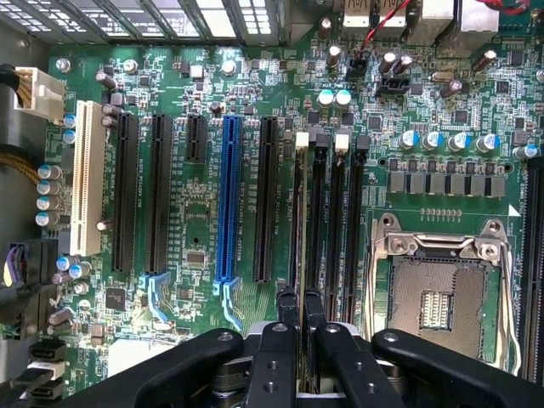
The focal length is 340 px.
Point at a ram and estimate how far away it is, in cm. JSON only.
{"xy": [298, 212], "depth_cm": 18.5}
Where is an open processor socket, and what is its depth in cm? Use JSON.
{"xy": [438, 298], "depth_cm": 17.9}
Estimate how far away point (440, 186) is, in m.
0.18
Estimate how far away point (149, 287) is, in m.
0.18
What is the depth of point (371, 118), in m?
0.18
